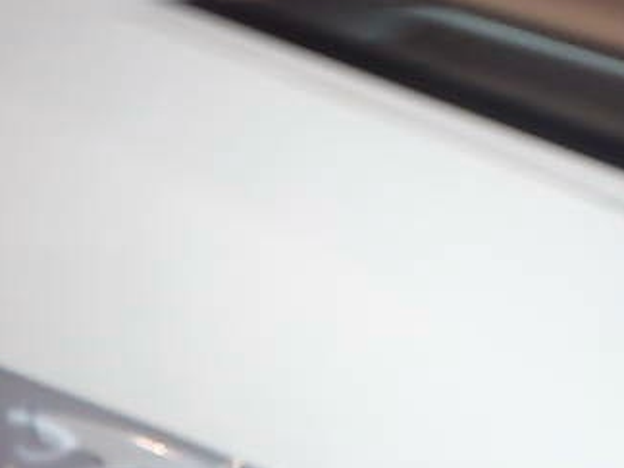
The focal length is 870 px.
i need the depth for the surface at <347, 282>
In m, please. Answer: 0.286
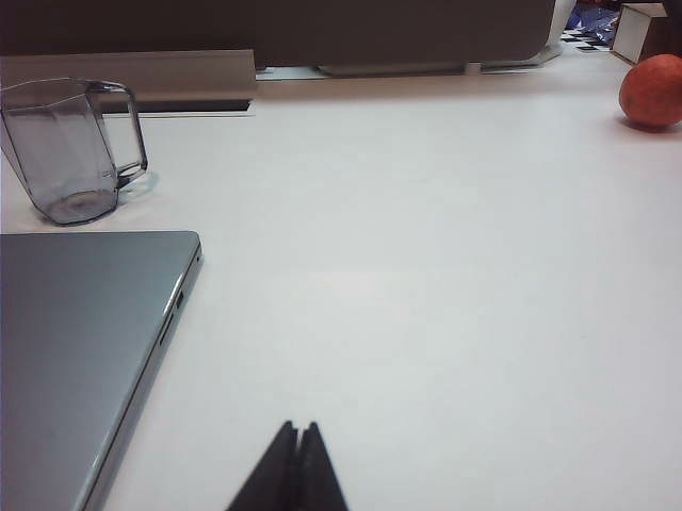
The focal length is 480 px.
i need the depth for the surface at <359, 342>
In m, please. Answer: 0.291
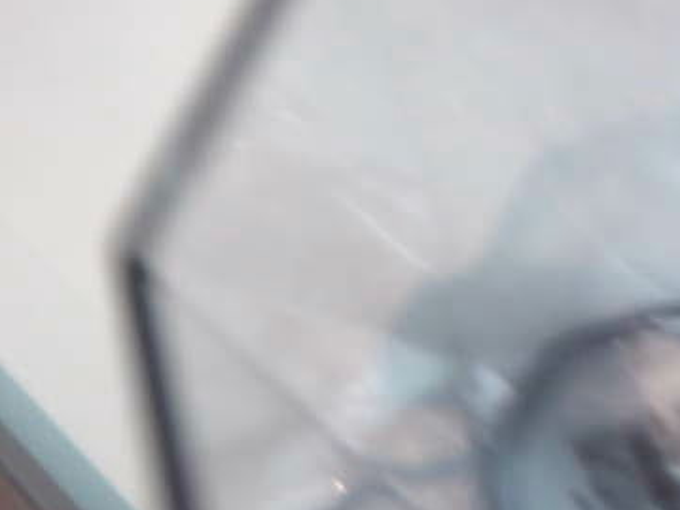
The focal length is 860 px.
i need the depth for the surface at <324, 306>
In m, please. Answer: 0.162
